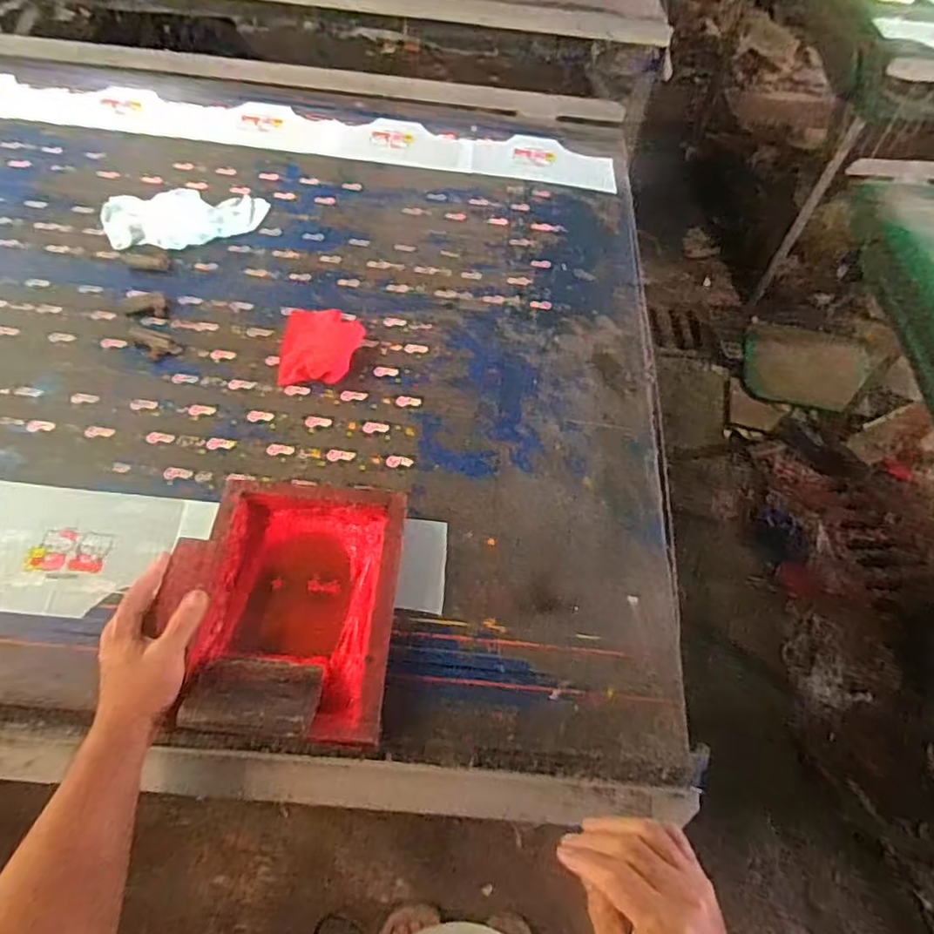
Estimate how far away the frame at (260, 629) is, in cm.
67.5
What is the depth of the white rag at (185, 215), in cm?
103.3
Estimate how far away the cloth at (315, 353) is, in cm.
89.6
